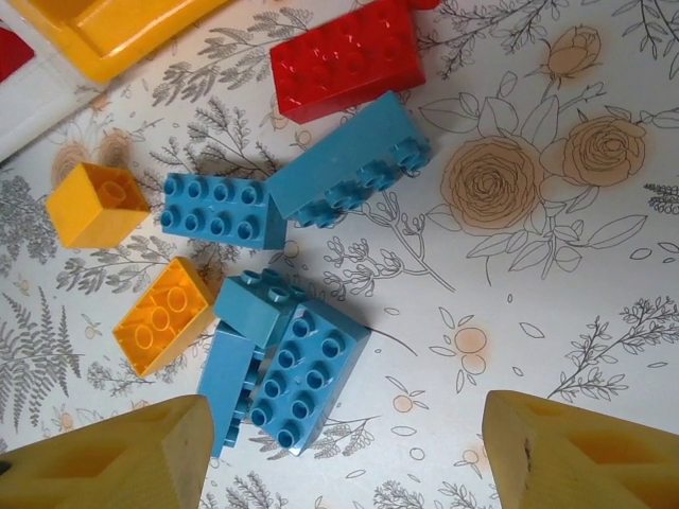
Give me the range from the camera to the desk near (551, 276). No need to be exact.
6 in
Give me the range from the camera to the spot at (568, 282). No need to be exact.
6 in
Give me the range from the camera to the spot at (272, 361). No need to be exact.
8 in
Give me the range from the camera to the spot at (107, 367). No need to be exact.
10 in
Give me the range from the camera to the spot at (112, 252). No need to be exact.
10 in
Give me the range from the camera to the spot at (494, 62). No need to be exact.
7 in
